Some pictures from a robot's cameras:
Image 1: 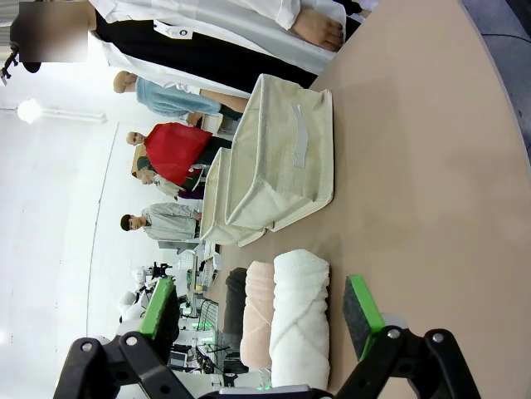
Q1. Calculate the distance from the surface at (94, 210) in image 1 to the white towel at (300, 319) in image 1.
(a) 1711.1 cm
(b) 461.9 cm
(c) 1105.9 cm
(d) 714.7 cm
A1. (b)

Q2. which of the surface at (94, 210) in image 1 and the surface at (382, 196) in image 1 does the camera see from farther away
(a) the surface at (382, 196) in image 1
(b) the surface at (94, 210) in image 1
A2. (b)

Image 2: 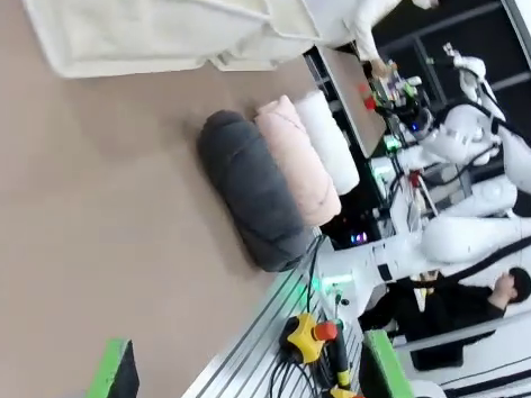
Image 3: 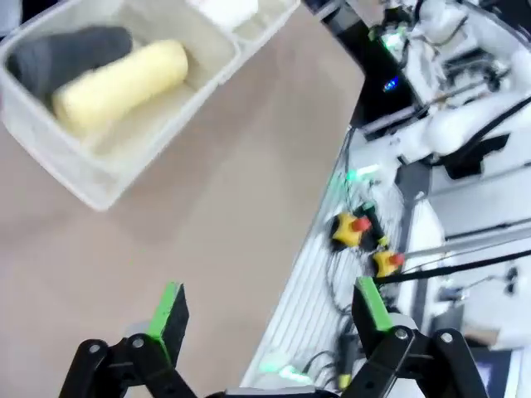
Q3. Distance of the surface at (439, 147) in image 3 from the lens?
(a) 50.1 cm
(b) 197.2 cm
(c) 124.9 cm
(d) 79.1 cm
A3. (d)

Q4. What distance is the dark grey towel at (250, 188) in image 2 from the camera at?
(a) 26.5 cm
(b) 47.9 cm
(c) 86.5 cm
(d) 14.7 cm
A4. (b)

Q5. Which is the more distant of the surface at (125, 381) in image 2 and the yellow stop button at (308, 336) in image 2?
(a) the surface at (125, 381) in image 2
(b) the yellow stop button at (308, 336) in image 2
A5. (b)

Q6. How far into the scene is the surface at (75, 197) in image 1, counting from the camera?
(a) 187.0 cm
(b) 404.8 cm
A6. (b)

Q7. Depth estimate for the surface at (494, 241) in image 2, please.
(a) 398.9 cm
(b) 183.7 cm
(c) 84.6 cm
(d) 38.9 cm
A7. (c)

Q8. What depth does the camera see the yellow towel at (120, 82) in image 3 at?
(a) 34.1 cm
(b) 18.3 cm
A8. (a)

